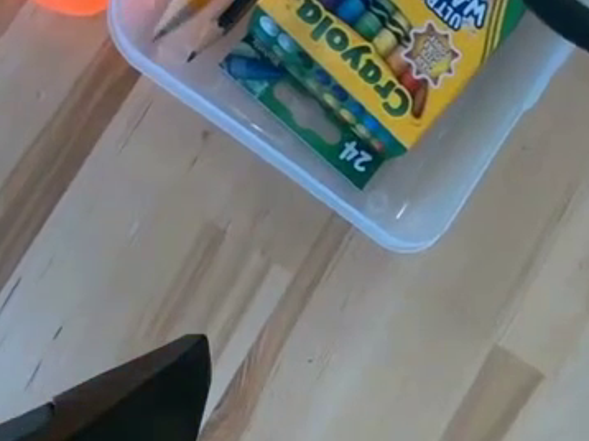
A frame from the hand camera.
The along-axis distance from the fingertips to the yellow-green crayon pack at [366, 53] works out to 10.4cm.
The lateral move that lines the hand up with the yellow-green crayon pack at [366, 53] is 1.1cm to the left.
